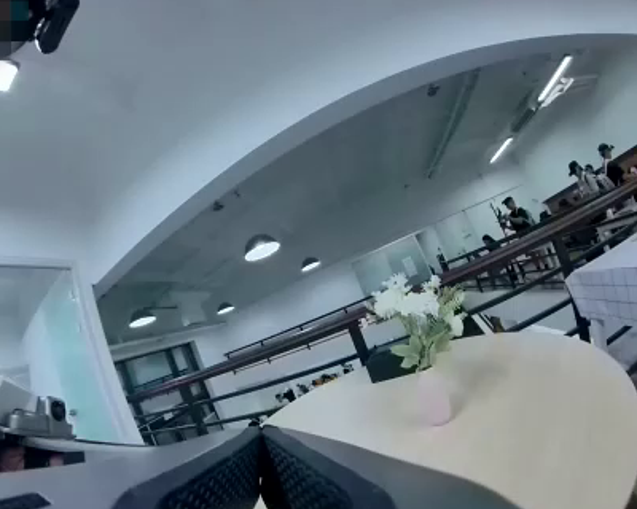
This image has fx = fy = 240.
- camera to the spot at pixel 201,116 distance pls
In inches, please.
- 64.1 in
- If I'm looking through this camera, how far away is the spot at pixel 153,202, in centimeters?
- 160.5 cm
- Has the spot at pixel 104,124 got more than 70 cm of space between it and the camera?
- Yes
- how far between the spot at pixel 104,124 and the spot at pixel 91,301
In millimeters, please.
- 1563 mm
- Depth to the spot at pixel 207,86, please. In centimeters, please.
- 162.8 cm
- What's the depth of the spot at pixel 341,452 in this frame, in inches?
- 2.8 in
